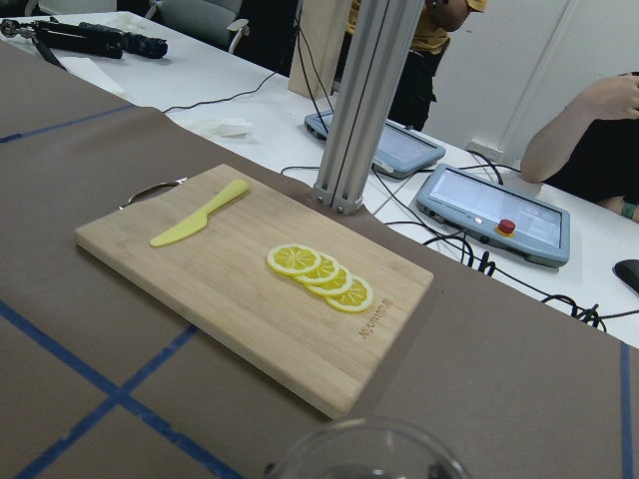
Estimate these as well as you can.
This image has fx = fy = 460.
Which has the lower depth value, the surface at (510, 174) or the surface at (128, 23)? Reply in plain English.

The surface at (510, 174), it seems.

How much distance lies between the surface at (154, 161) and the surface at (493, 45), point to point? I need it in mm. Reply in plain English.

Just about 2003 mm.

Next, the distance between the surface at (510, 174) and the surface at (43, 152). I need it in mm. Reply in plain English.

About 1011 mm apart.

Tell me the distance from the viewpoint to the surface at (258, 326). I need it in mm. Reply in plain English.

I'd say 429 mm.

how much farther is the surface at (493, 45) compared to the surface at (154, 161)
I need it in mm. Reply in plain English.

1511 mm.

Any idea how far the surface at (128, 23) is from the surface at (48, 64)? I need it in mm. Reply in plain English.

Straight line: 675 mm.

